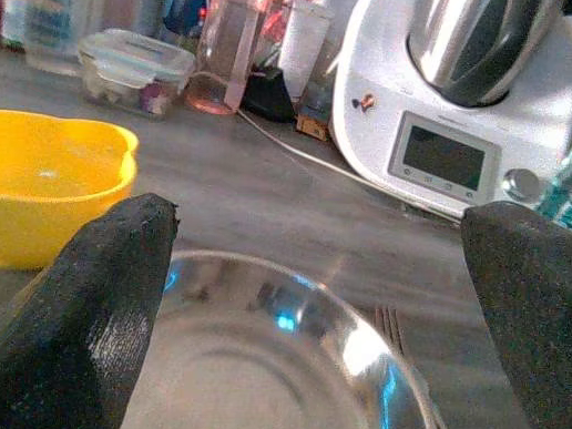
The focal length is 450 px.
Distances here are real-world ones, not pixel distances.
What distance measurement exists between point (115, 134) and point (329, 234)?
0.197 m

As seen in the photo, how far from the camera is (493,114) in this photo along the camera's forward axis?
0.560 metres

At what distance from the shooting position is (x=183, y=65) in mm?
501

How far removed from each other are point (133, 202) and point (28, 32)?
1.726 ft

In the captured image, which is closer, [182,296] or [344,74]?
[182,296]

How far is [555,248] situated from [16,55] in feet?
1.974

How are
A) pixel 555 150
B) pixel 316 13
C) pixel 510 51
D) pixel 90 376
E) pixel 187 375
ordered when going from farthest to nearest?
pixel 316 13 → pixel 555 150 → pixel 510 51 → pixel 187 375 → pixel 90 376

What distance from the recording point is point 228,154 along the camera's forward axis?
1.565 ft

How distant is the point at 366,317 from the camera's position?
0.299 metres

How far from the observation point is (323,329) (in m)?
0.238

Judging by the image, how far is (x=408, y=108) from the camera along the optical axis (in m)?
0.534

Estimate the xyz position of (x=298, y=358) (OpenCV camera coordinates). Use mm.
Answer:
(6, 70, 224)

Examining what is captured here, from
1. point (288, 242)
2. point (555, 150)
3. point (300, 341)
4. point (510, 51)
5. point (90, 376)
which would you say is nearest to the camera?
point (90, 376)

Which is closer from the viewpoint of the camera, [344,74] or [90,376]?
[90,376]

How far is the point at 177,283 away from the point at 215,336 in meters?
0.032

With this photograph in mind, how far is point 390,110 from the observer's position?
528 millimetres

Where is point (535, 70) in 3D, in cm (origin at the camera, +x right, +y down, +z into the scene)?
(33.3, -19.2, 59.4)

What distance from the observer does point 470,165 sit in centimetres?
52.7

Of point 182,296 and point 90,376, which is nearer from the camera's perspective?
point 90,376

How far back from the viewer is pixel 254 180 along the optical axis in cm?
44.0

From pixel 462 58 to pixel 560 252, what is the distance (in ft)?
1.668

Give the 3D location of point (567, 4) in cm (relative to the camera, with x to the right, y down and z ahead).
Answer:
(33.7, -25.1, 53.2)
